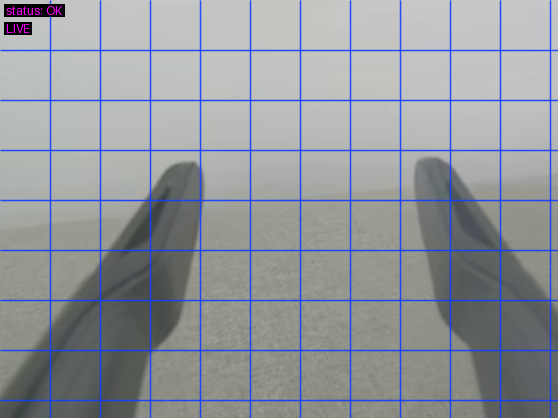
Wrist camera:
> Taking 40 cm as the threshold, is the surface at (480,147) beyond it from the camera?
Yes.
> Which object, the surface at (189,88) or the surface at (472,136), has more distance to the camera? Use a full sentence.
Ranking the surface at (189,88) and the surface at (472,136) by depth, the farther comes out as the surface at (472,136).
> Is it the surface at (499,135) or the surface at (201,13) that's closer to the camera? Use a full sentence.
Between the surface at (201,13) and the surface at (499,135), the nearer to the camera turns out to be the surface at (201,13).
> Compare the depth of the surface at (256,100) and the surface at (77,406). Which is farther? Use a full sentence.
Seen from the camera, of the surface at (256,100) and the surface at (77,406) the further one is the surface at (256,100).
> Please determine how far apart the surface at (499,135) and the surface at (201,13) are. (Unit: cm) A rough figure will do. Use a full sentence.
In the real scene, the surface at (499,135) and the surface at (201,13) are separated by 41 cm, point to point.
